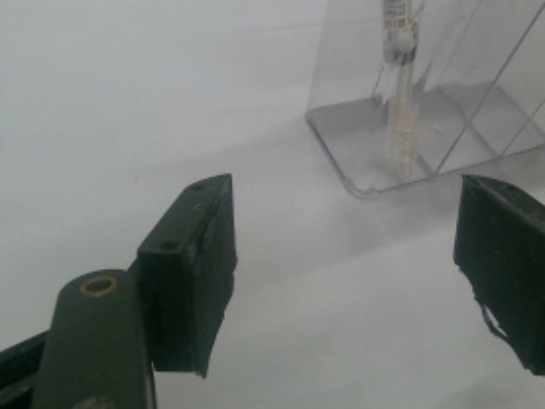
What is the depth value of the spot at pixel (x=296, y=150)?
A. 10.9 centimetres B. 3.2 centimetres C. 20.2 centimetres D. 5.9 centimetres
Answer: C
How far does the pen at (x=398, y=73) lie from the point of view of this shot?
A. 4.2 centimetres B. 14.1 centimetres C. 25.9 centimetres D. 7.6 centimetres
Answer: B
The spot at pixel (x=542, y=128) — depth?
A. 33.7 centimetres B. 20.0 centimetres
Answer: B
